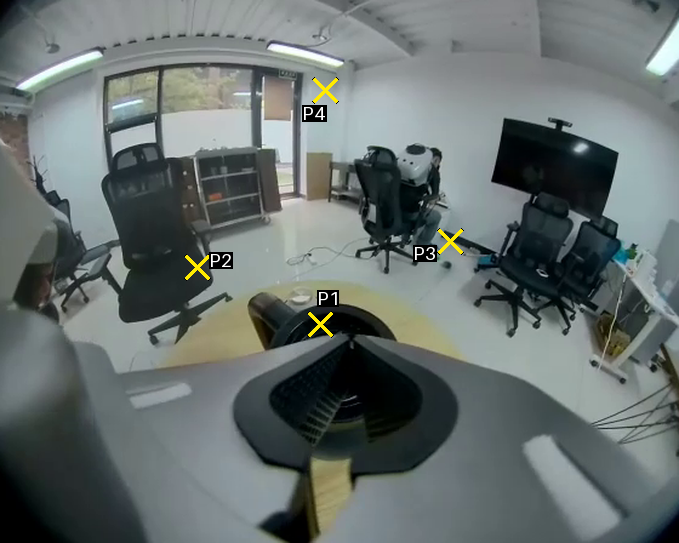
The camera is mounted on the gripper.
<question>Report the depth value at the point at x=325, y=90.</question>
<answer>2.64 m</answer>
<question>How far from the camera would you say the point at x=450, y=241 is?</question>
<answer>2.41 m</answer>
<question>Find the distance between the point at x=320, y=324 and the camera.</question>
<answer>0.16 m</answer>
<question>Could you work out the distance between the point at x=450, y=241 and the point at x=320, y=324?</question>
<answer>2.83 m</answer>
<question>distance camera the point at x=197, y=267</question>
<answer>0.88 m</answer>
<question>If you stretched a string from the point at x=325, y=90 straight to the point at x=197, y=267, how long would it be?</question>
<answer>3.99 m</answer>
